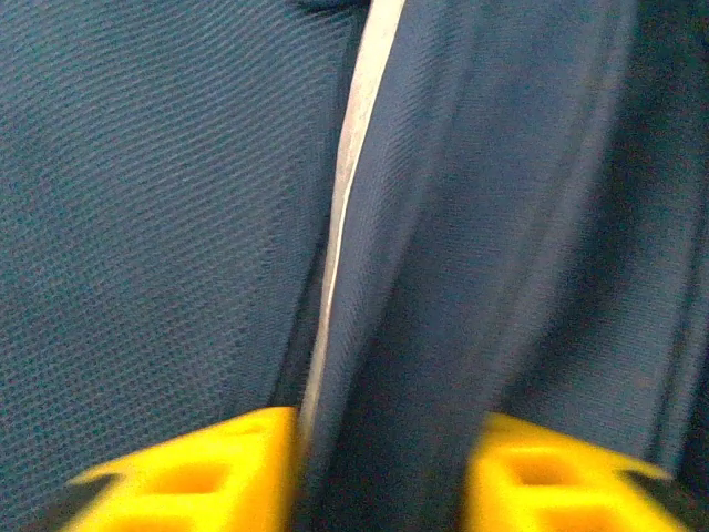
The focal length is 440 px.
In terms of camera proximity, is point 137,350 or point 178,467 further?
point 137,350

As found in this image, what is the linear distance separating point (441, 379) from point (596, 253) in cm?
5.0

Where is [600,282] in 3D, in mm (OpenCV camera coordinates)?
(57, 4, 98)

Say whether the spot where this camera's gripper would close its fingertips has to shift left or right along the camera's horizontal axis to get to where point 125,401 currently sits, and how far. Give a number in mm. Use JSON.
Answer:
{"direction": "left", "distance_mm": 52}

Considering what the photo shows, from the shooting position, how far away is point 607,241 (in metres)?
0.099

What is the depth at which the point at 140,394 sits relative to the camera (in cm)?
9.5

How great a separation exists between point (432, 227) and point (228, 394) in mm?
55

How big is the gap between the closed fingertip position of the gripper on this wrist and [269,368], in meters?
0.023

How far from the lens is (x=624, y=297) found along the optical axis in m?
0.098

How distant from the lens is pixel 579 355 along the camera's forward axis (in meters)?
0.098

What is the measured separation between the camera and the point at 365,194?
0.252 feet

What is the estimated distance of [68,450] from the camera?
0.094 m

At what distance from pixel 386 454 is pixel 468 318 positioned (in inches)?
1.16

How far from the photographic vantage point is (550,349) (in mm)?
95

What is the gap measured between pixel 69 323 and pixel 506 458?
0.095 m

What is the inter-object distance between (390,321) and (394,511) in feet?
0.111

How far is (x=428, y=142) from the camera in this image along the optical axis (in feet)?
0.257

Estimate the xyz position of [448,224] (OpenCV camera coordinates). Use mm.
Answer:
(18, -8, 83)

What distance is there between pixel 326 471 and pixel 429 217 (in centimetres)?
5.0

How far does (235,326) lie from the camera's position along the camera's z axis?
97mm

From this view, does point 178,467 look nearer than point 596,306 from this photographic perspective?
Yes

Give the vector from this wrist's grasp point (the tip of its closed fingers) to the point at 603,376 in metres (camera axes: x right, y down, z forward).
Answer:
(0.054, -0.010, 0.003)

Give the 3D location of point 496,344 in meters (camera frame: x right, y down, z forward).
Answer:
(0.025, 0.014, 0.075)
